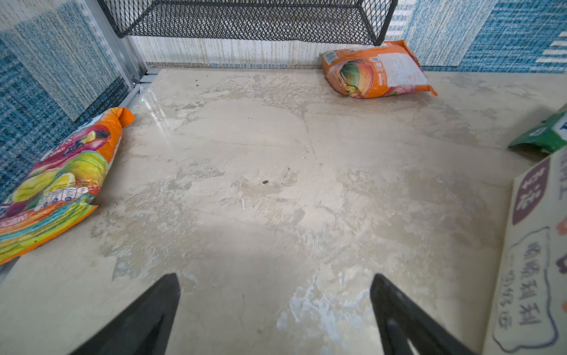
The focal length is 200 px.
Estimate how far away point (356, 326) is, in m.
0.14
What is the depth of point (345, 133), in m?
0.26
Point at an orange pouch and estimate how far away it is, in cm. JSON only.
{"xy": [375, 72], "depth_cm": 28.7}
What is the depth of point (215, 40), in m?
0.36
